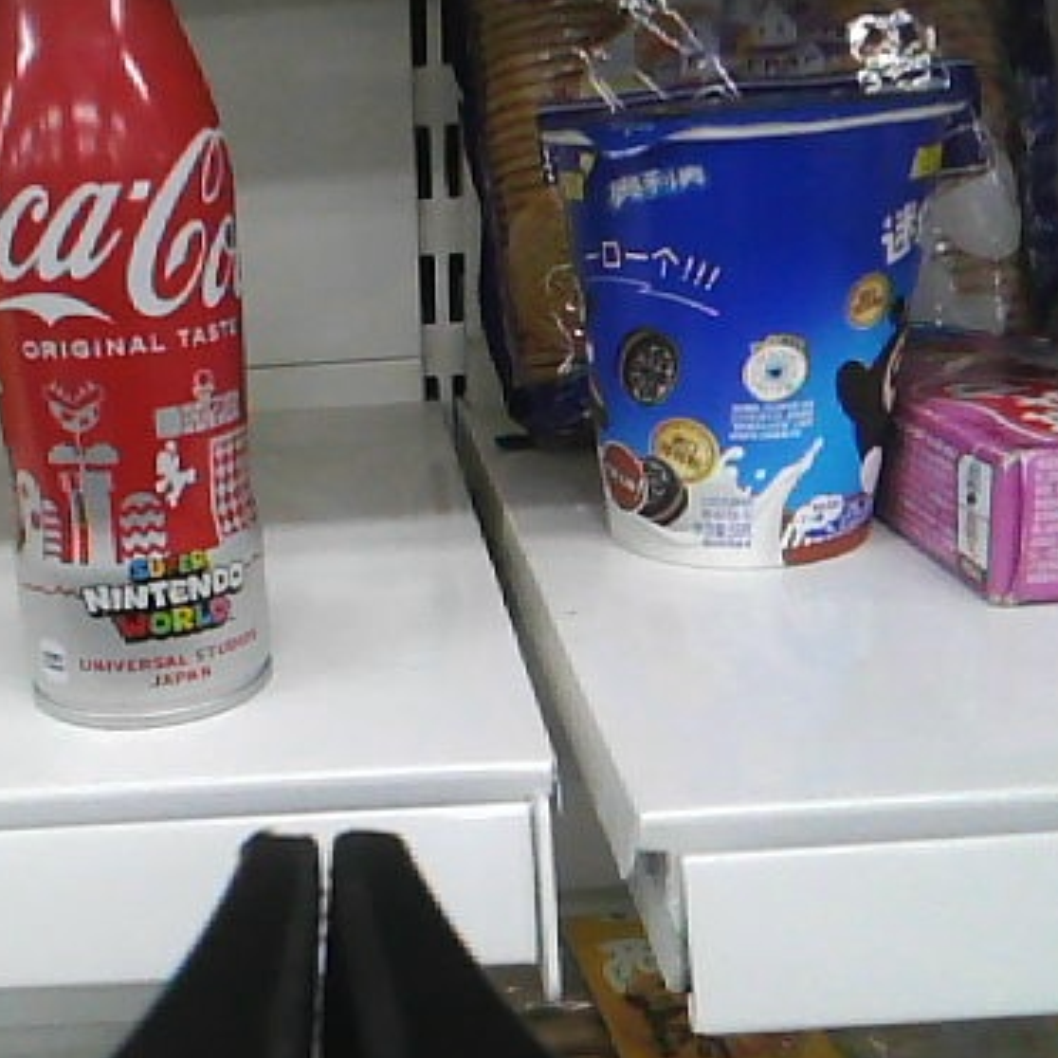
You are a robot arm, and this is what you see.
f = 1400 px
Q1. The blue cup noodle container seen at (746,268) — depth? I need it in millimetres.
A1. Looks like 319 millimeters.

